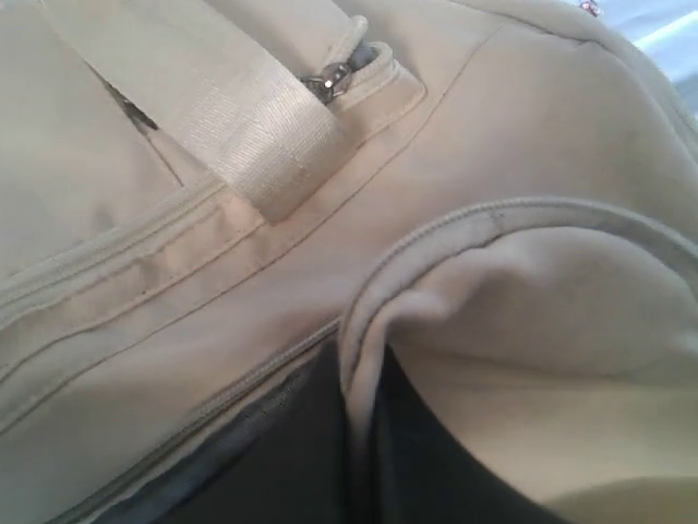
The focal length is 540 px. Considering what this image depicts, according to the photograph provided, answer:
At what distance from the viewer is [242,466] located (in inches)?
2.81

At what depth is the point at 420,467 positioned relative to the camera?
0.071 m

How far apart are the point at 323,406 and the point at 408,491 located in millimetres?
25

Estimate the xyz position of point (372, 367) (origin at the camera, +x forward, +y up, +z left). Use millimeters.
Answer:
(101, -24, -5)

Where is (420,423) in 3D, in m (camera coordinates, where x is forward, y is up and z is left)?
(0.083, -0.028, -0.011)

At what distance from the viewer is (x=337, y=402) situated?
89 mm

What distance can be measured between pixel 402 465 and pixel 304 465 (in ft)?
0.043

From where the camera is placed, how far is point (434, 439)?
0.257 feet

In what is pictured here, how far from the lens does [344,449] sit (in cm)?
8.3

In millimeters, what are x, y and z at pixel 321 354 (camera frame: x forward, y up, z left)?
(107, -23, 5)

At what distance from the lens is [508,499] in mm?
63

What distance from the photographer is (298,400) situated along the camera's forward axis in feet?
0.295

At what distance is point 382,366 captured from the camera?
0.101 meters

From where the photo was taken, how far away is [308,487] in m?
0.066
